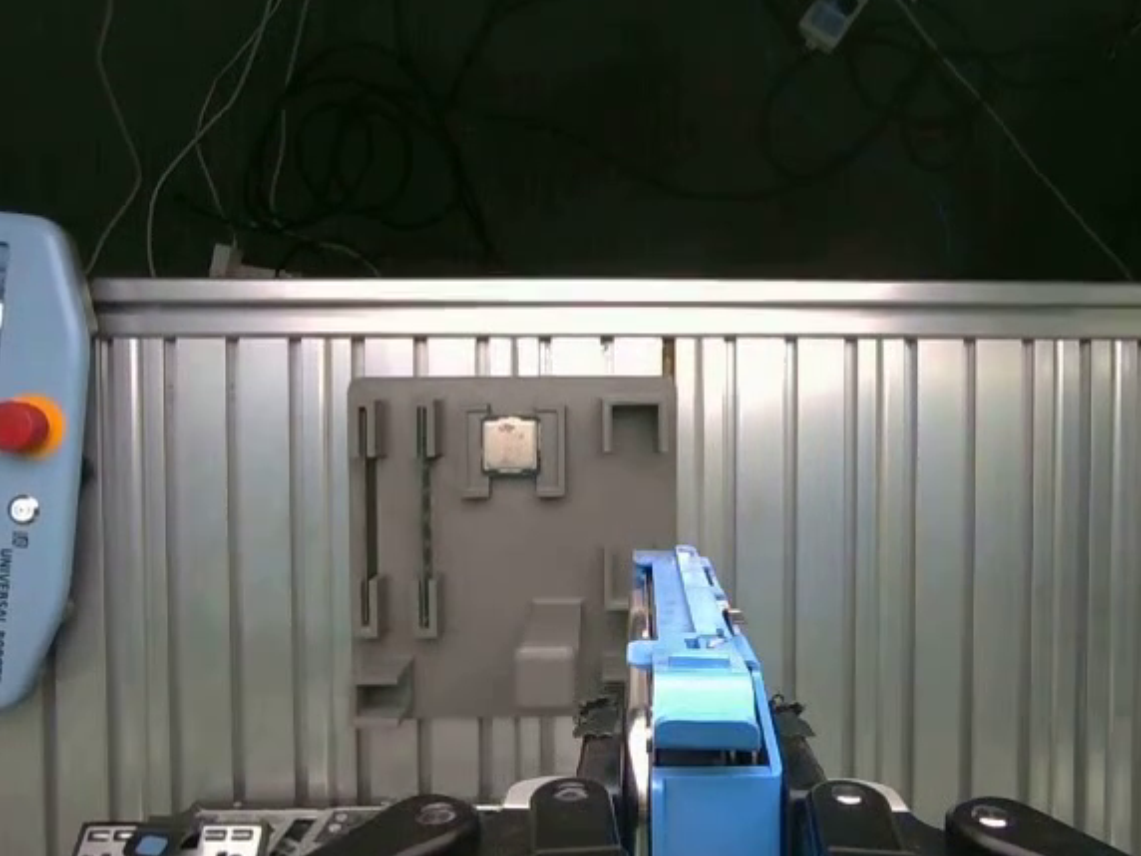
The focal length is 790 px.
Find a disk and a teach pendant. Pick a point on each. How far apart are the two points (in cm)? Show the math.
Disk: at (685, 641), depth ≈ 15.8 cm
Teach pendant: at (28, 489), depth ≈ 45.8 cm
Gap in the image plane ≈ 36.6 cm
Depth gap = 45.8 - 15.8 = 30.0 cm
Straight-line distance = sqrt(gap in the image plane^2 + depth gap^2) = sqrt(36.6^2 + 30.0^2) = 47.3 cm
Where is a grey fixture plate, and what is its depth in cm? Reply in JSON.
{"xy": [513, 539], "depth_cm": 49.6}
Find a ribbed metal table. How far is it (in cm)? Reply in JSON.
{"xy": [954, 551], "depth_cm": 51.9}
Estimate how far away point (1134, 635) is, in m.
0.526
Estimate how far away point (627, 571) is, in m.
0.499
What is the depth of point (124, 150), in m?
1.303
